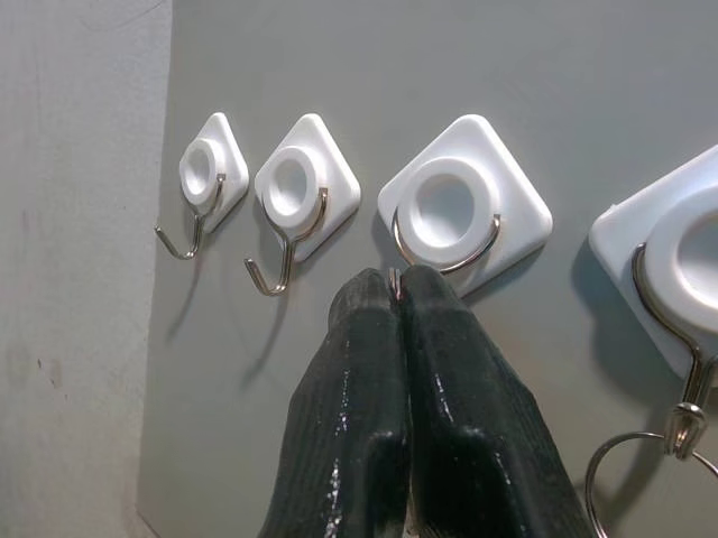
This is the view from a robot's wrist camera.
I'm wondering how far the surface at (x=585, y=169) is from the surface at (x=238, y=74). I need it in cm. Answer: Straight line: 14.9 centimeters.
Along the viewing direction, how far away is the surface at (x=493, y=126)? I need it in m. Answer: The surface at (x=493, y=126) sits about 0.122 meters away.
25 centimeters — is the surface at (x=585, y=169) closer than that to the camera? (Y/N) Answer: Y
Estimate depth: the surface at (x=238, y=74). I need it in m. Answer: Roughly 0.194 meters from the viewpoint.
